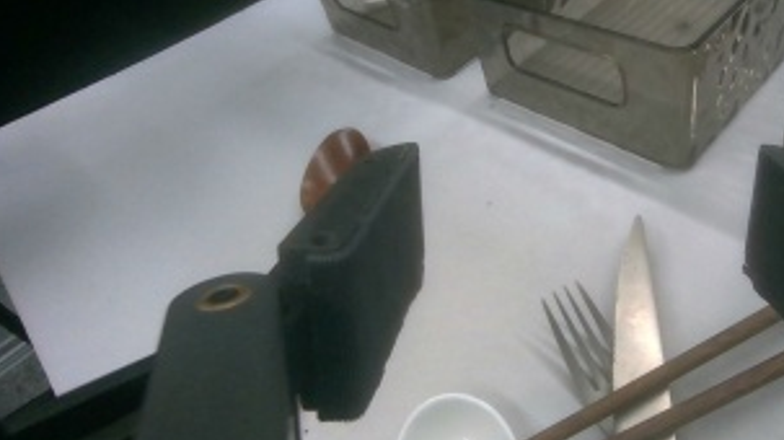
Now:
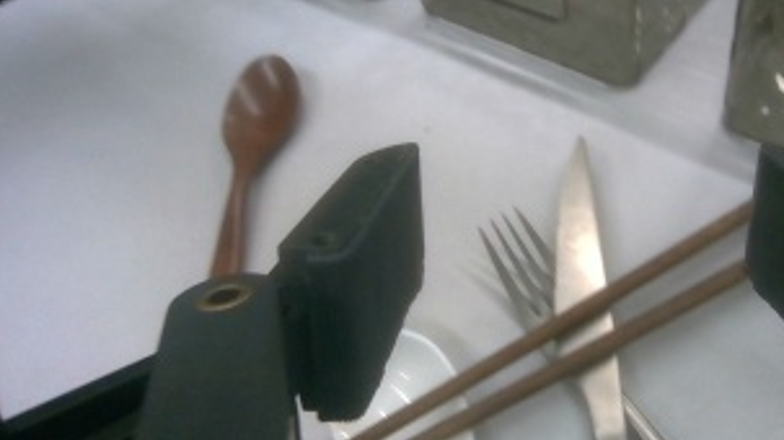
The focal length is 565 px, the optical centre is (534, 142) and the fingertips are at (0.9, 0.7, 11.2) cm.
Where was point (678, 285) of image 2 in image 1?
[736, 366]
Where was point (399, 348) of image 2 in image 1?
[460, 410]
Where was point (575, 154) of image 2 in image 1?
[633, 232]
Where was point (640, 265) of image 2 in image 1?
[697, 344]
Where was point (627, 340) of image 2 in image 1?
[684, 419]
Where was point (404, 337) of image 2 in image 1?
[465, 402]
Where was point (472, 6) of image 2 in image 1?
[534, 89]
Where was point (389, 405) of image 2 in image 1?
out of view
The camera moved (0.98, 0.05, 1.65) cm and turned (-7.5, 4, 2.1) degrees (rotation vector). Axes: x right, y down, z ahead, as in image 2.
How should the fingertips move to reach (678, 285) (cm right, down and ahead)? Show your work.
Same point in image 1: (736, 366)
Lens distortion: small
Corrected for the turn = (736, 366) rotated by (7.5, -4, -2.1) degrees = (692, 274)
Disparity in x = 692 − 678 = 14 px
Pixels from centre = 692 − 534 = 158 px
Depth = (focal length × move right − pixels from centre × move ahead) ÷ disparity = (565 × 0.98 − 158 × 1.65) ÷ 14 = (553.7 − 260.7) ÷ 14 = 293 ÷ 14 = 20.9 cm
Right of the camera = (x − centre x) × depth ÷ focal length = (678 − 534) × 20.9 ÷ 565 = 5.3 cm
Down from the camera = (y − centre y) × depth ÷ focal length = (285 − 142) × 20.9 ÷ 565 = 5.3 cm
Offset = (right, down, depth) − fingertips = (5.3, 5.3, 20.9) − (0.9, 0.7, 11.2) = (4.4, 4.6, 9.7) cm
Would closing now pinch that exact spot? no
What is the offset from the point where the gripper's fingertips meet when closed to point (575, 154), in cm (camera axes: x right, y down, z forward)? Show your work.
Same point in image 1: (633, 232)
Lens distortion: small
Corrected for the turn = (633, 232) rotated by (7.5, -4, -2.1) degrees = (594, 154)
Disparity in x = 594 − 575 = 19 px
Pixels from centre = 594 − 534 = 60 px
Depth = (focal length × move right − pixels from centre × move ahead) ÷ disparity = (565 × 0.98 − 60 × 1.65) ÷ 19 = (553.7 − 99) ÷ 19 = 454.7 ÷ 19 = 23.9 cm
Right of the camera = (x − centre x) × depth ÷ focal length = (575 − 534) × 23.9 ÷ 565 = 1.7 cm
Down from the camera = (y − centre y) × depth ÷ focal length = (154 − 142) × 23.9 ÷ 565 = 0.5 cm
Offset = (right, down, depth) − fingertips = (1.7, 0.5, 23.9) − (0.9, 0.7, 11.2) = (0.8, -0.2, 12.7) cm
Would closing now pinch that exact spot? no
